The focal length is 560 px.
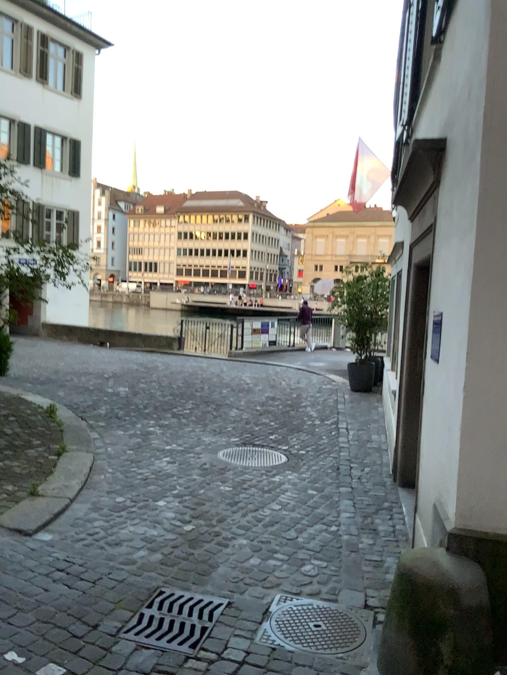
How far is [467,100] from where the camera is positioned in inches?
97.3

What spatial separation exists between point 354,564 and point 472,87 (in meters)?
2.70

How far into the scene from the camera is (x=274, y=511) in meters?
4.19

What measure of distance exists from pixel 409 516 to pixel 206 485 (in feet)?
5.30

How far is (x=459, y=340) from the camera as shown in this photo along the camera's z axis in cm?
246

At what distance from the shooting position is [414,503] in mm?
3584

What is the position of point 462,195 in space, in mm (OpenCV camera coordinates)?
(936, -603, 2506)

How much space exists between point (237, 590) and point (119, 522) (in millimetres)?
1078

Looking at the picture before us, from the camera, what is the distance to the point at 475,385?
232 centimetres

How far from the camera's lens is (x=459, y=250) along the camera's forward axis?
253 centimetres

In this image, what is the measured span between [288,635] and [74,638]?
0.97 metres

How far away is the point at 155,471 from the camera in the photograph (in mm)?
4809

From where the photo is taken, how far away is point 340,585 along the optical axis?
316 centimetres

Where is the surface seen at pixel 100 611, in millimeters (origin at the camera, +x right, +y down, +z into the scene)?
(-729, 1351, 2688)

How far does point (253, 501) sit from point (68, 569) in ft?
5.47

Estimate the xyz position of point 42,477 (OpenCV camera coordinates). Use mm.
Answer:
(-1627, 1141, 4344)

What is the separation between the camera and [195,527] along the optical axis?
12.4 feet
